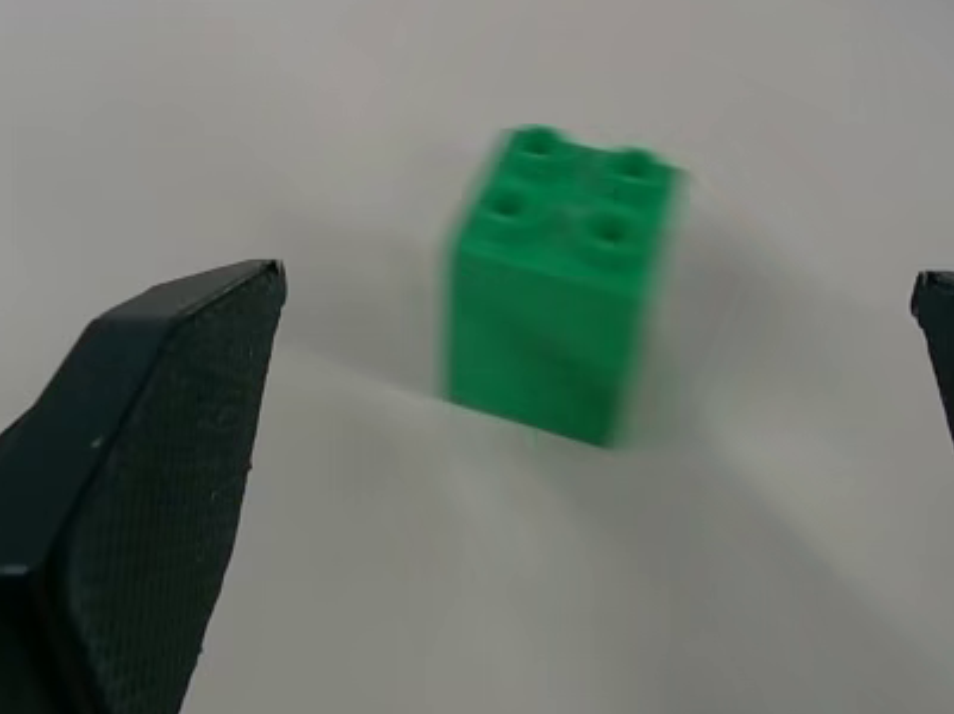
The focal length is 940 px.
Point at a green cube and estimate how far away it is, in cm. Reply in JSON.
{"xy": [562, 236], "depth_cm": 14.0}
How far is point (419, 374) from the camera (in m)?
0.155
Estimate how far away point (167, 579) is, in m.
0.070
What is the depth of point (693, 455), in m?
0.145
